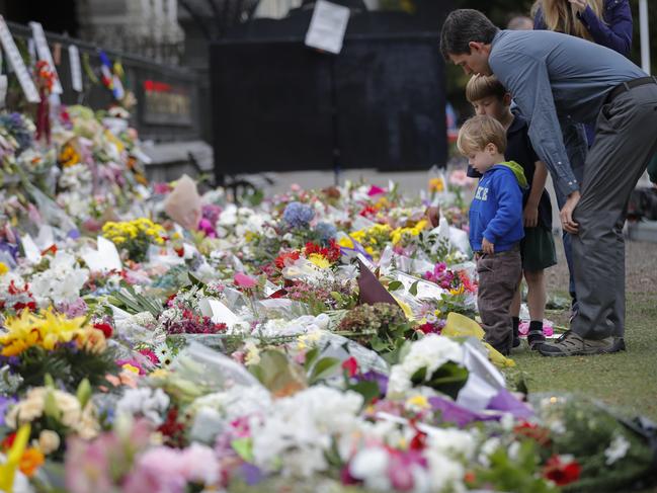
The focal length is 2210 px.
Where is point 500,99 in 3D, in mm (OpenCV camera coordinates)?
(801, -683, 10289)

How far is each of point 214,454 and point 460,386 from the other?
137cm

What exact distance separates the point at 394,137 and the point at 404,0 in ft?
102

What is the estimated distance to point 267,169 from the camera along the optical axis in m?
24.1

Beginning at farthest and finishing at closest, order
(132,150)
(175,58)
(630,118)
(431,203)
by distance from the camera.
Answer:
1. (175,58)
2. (132,150)
3. (431,203)
4. (630,118)

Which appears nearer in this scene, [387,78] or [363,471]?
[363,471]

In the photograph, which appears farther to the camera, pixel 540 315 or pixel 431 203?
pixel 431 203

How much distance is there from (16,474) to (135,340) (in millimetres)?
3726

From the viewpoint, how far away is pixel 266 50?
24.3 m

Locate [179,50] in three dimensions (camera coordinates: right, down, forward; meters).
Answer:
(-2.96, -3.90, 43.94)

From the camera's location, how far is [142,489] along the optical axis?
430 cm

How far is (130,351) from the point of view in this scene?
25.6 ft

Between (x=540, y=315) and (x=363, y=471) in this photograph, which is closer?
(x=363, y=471)

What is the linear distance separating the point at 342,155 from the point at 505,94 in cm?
1399

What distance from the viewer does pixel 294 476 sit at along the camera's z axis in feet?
16.3

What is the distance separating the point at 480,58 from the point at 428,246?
323 cm

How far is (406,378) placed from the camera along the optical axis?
6.47 meters

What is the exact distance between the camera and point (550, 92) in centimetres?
895

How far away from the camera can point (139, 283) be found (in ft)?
40.6

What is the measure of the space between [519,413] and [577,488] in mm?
862

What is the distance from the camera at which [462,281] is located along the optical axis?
36.1ft

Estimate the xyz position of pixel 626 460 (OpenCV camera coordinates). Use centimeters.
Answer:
(75, 54, 554)

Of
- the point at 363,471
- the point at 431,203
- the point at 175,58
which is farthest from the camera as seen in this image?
the point at 175,58
